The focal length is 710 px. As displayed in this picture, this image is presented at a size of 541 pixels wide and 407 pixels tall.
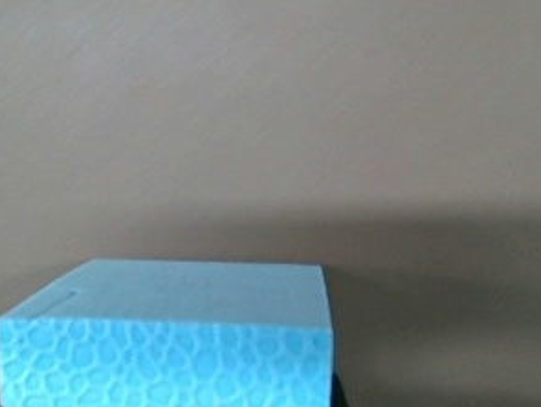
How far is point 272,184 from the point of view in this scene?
185 mm

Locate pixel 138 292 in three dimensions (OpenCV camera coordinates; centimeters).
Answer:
(-2.7, 1.8, 14.8)

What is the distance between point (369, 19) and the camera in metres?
0.18

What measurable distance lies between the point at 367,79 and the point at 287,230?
4.4 cm

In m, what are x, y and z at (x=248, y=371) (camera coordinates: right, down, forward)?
(-0.004, 0.029, 0.126)

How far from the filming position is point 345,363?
18.9cm

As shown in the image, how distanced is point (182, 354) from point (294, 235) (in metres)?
0.07

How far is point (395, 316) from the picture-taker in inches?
7.38

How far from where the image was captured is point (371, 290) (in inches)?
7.36

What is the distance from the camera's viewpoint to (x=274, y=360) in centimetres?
12.6

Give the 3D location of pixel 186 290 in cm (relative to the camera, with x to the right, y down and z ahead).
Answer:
(-1.8, 1.8, 15.0)

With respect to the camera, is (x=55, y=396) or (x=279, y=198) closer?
(x=55, y=396)

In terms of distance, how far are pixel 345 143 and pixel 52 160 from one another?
0.08 m

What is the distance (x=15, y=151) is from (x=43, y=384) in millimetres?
80

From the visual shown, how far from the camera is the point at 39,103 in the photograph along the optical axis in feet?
0.61

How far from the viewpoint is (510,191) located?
0.602 ft

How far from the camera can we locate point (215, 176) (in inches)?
7.28

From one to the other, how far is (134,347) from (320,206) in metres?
0.07

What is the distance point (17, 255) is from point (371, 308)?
0.311 ft

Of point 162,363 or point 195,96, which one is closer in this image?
point 162,363
